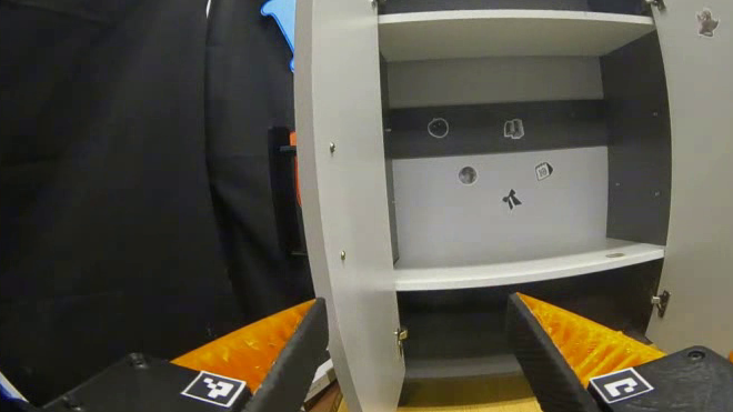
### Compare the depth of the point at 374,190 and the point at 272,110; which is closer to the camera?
The point at 374,190.

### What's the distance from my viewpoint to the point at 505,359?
54.1 centimeters.

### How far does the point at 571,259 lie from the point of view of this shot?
57.3 centimeters.

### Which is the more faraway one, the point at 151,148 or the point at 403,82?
The point at 151,148.

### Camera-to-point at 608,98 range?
64.6 centimeters.

